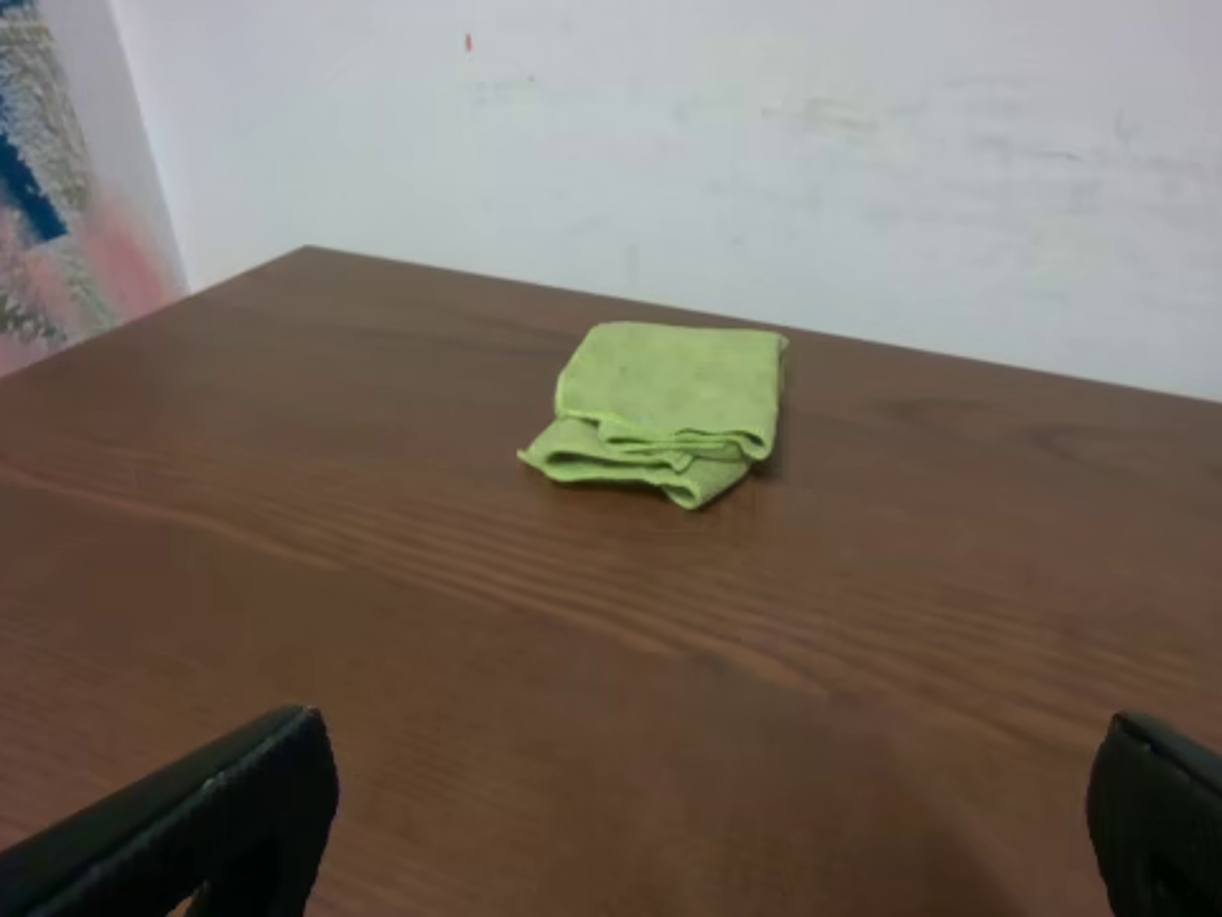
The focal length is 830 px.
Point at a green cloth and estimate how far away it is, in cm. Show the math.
Location: (668, 390)
Edge pixels: (557, 401), (774, 425)
Size in the image = √((774 - 557)² + (425 - 401)²) = 218 px
Physical size ≈ 11.6 cm
Distance from the camera = focal length × physical size / size in the image = 830 × 11.6 / 218 = 44.2 cm
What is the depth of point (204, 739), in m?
0.290
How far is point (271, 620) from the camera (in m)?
0.341
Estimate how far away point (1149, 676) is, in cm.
34.4
